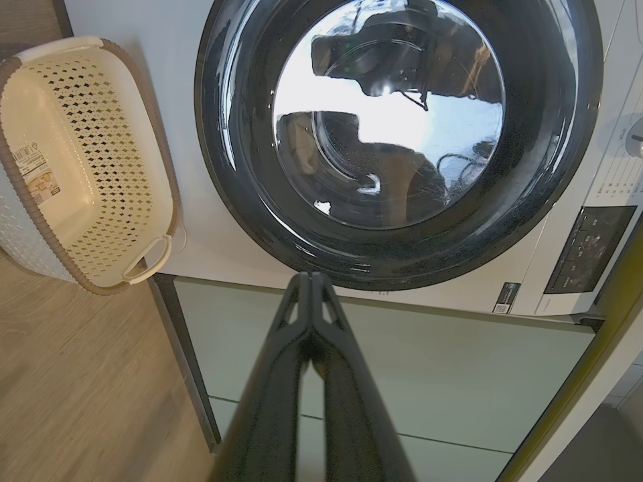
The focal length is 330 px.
(1) So how far away from us is the door at 231,168 in this picture? Answer in a sentence.
Solution: The door at 231,168 appears at a camera distance of 46.5cm.
(2) Is the surface at 390,265 further away from the camera than the surface at 140,308? True or false?
Solution: False
(3) How far does the camera sit from the surface at 189,118? Answer in a sentence.
Solution: The picture puts the surface at 189,118 at a depth of 46.4cm.
(4) camera to the surface at 418,191 distance pls
Answer in a sentence.
Solution: The distance from the camera to the surface at 418,191 is 48.6cm.
(5) Which of these is closer to the viewer: the surface at 205,406 or the surface at 495,442? Answer in a sentence.
Solution: Between the surface at 205,406 and the surface at 495,442, the one that comes first in depth is the surface at 495,442.
(6) the depth at the surface at 104,94? Answer in a sentence.
Solution: The camera depth at the surface at 104,94 is 42.7cm.
(7) how far between the door at 231,168 and the surface at 104,94
Answer in a sentence.
Solution: The surface at 104,94 lies at a distance from the door at 231,168 of about 19.9cm.
